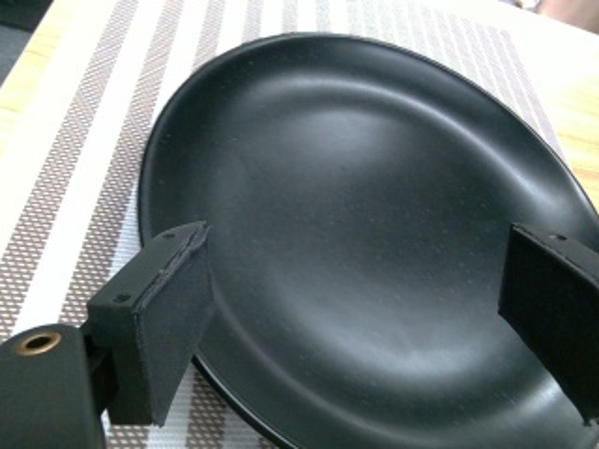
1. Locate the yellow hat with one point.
yellow hat not found
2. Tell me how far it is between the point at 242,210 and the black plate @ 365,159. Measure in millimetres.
74
